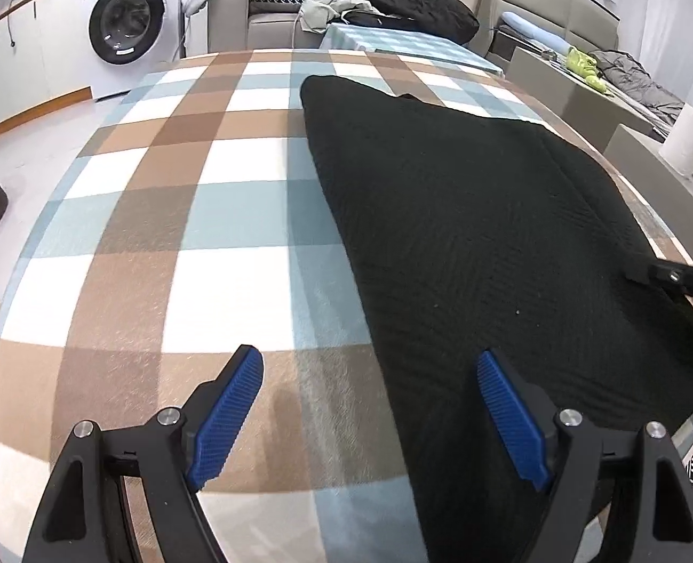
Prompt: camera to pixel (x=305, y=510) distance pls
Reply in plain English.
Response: 119 mm.

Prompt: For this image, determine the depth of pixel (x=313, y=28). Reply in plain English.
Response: Around 1406 mm.

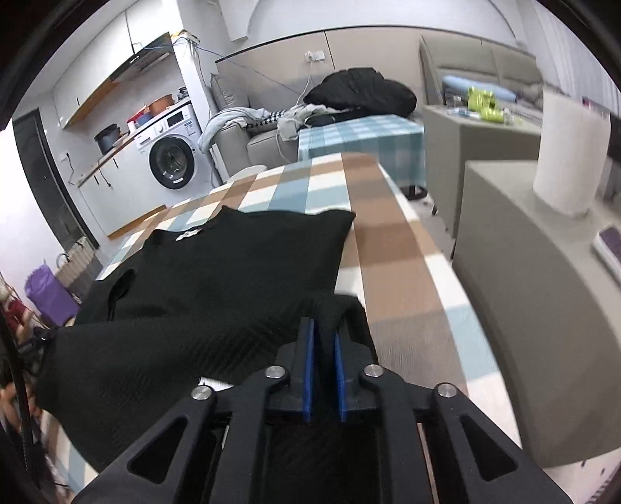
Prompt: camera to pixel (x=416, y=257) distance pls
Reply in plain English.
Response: 241 mm.

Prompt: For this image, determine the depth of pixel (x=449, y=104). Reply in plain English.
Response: Around 762 mm.

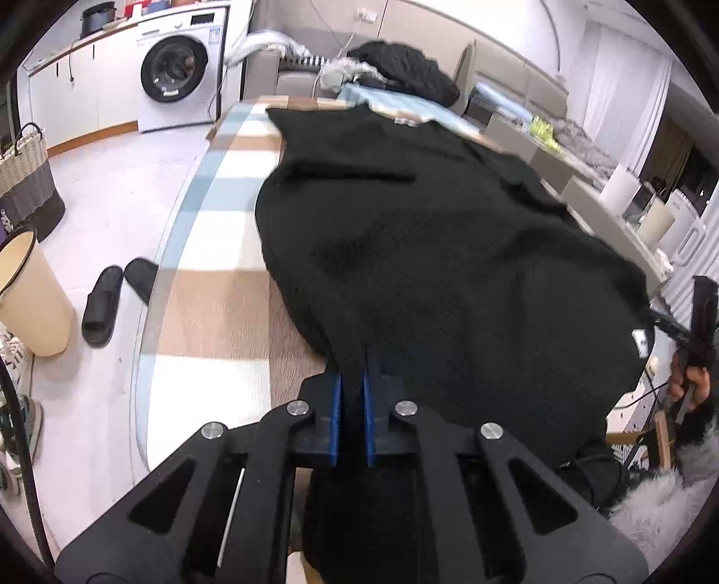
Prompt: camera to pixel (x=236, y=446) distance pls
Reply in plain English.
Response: 65 mm.

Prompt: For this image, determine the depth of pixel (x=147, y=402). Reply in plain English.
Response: Around 108 mm.

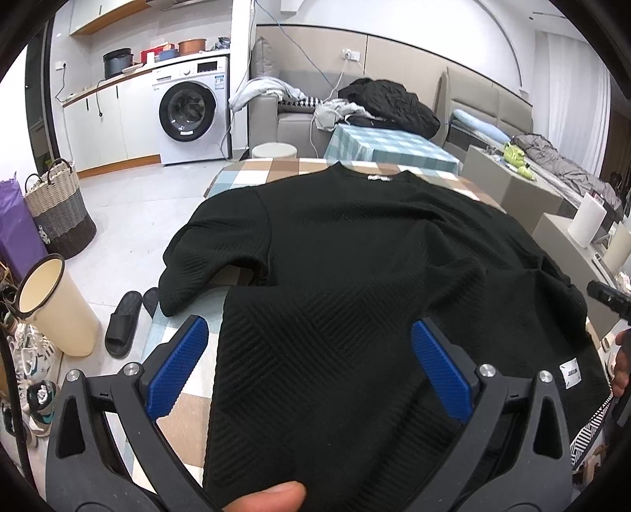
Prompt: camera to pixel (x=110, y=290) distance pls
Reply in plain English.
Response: 889 mm.

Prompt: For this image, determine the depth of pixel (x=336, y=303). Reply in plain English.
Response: Around 243 mm.

